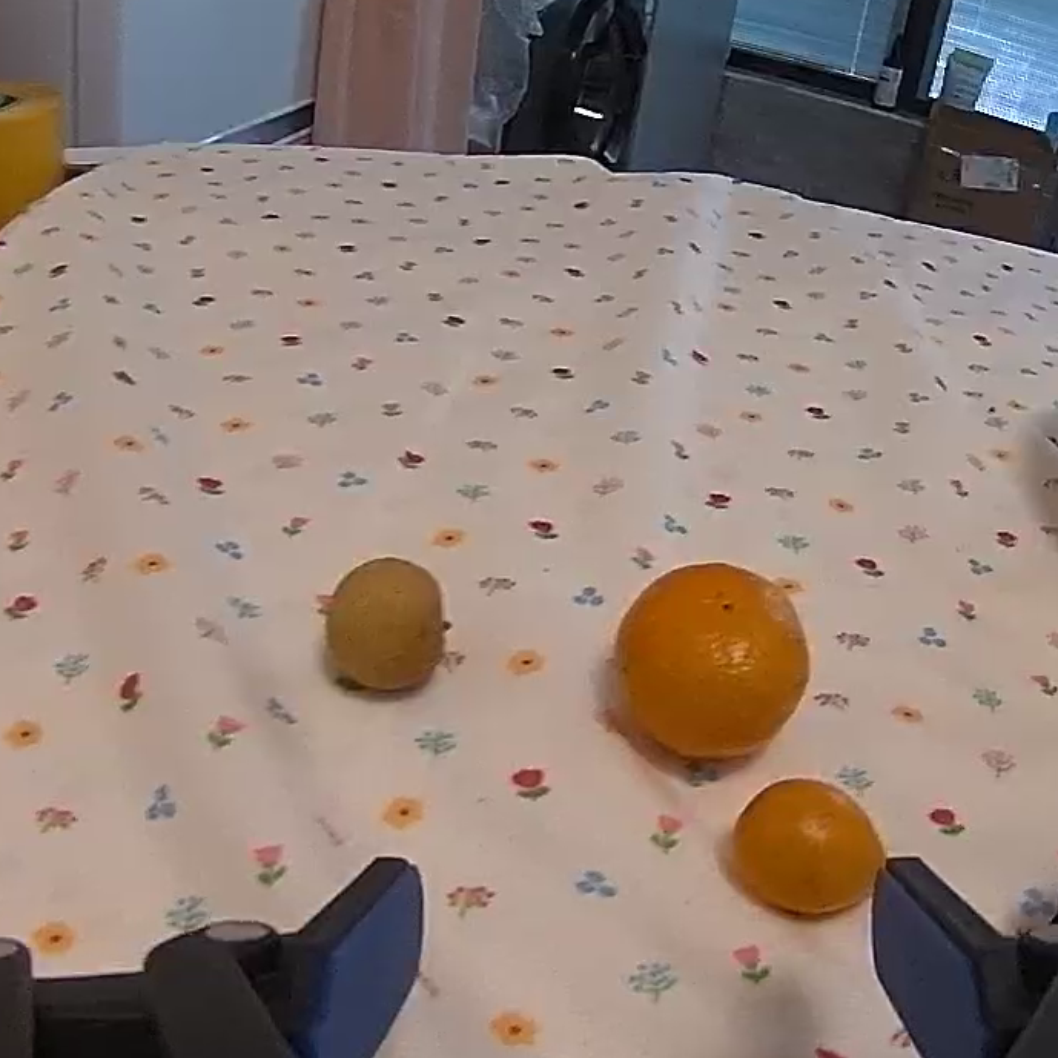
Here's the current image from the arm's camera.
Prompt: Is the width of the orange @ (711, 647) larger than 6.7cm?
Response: No

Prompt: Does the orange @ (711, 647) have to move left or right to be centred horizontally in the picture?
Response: left

